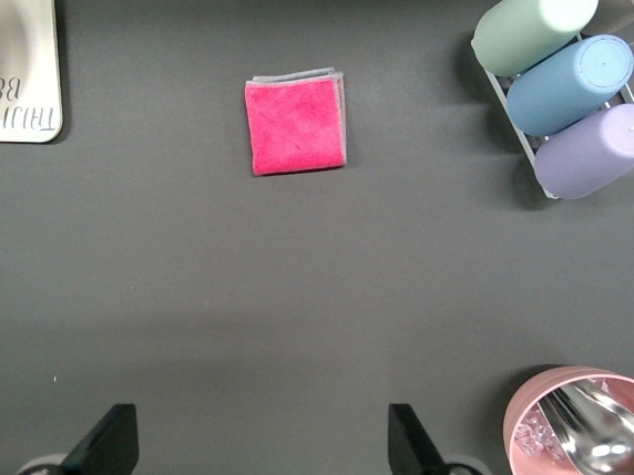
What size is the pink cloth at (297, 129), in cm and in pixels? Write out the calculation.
Real span: about 12.4 cm
Edges: (292, 73), (302, 171)
Span in pixels = sqrt((302 - 292)^2 + (171 - 73)^2) = 99 px
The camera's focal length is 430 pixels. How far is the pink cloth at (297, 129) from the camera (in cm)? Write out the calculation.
Depth = focal length * real span / span in pixels = 430 * 12.4 / 99 = 53.9 cm
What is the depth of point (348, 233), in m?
0.580
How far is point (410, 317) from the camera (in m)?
0.594
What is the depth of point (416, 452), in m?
0.116
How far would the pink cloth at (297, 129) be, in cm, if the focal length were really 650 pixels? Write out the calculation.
Depth = focal length * real span / span in pixels = 650 * 12.4 / 99 = 81.4 cm
